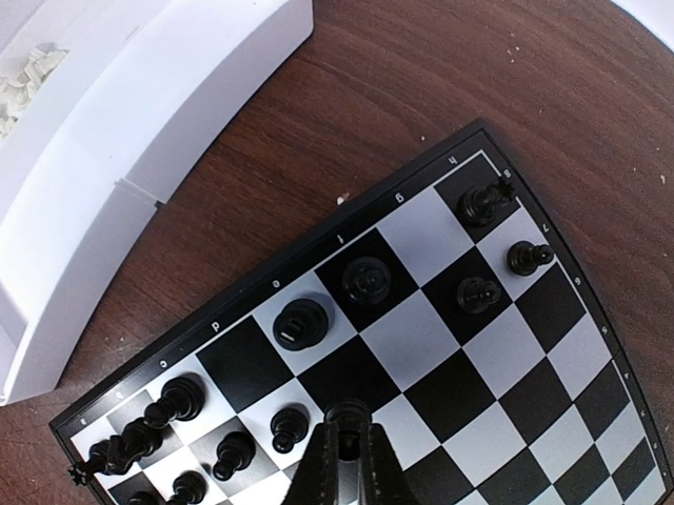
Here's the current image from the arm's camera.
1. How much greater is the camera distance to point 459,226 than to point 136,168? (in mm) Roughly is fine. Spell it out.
twenty-two millimetres
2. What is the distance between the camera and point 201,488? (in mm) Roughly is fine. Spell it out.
one hundred twenty-nine millimetres
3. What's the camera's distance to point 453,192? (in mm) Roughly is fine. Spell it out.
one hundred fifty-two millimetres
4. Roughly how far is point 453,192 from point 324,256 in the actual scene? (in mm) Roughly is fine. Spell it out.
sixty-three millimetres
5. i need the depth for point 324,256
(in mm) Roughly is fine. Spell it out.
one hundred forty-seven millimetres
